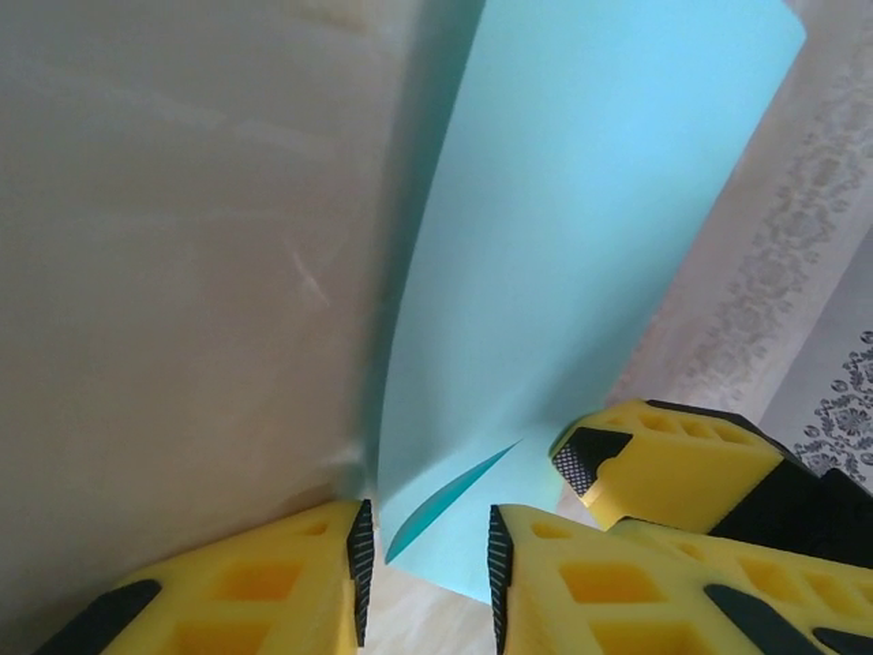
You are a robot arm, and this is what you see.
vertical fingertip jog to the paper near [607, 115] in wrist frame: 6.5 cm up
the paper lateral side vs the fingertips: Right
approach-axis distance from fingertips to the paper: 3.3 cm
